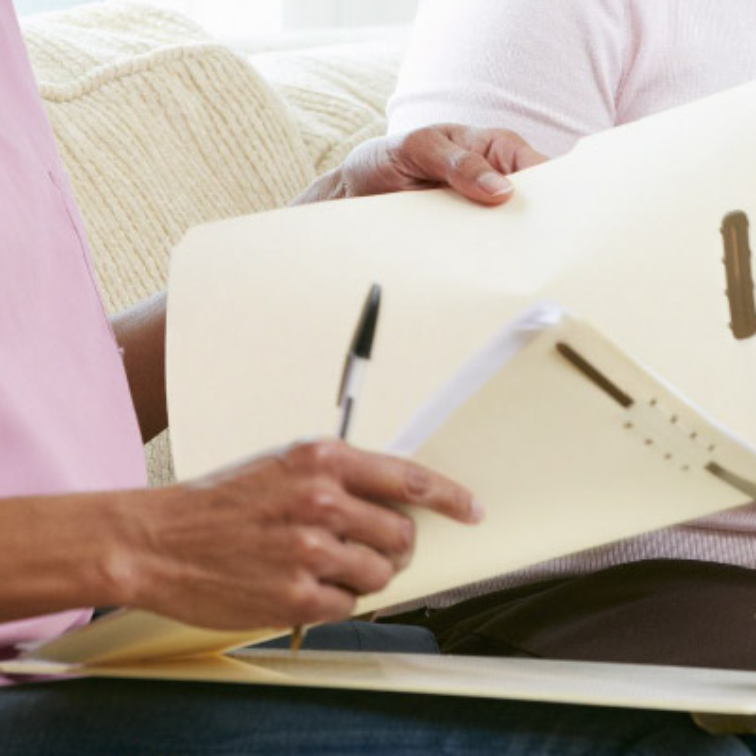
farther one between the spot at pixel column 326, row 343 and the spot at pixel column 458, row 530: spot at pixel column 326, row 343
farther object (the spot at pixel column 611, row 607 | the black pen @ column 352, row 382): spot at pixel column 611, row 607
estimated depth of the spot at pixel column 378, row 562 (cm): 92.6
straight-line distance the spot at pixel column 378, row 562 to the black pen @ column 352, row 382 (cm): 12.1
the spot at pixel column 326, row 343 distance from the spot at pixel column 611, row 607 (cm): 24.3
